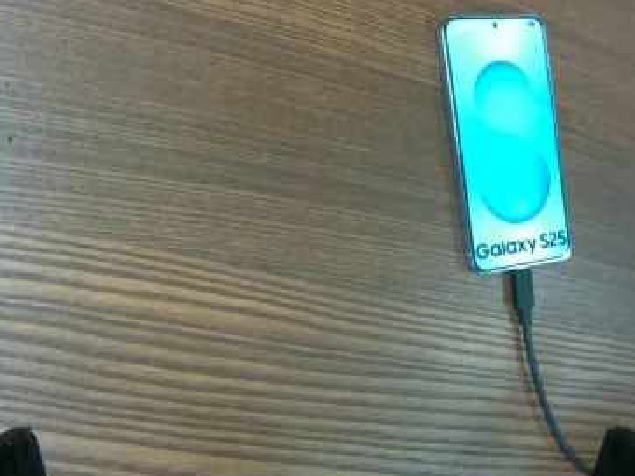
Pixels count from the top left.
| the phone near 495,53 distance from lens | 12.8 inches. |
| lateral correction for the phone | Right. |
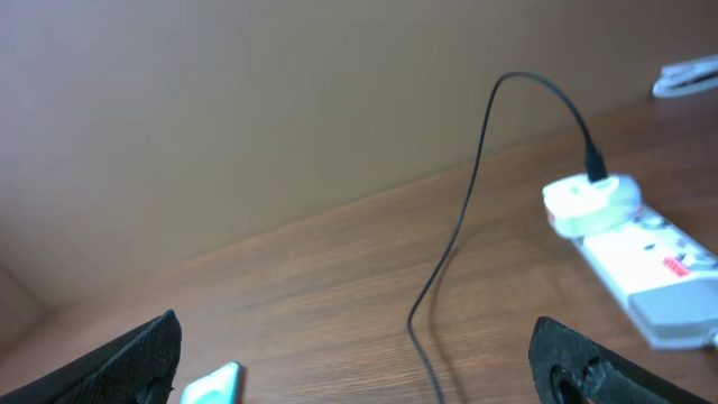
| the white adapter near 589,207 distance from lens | 11.9 inches. |
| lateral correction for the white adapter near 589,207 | Right. |
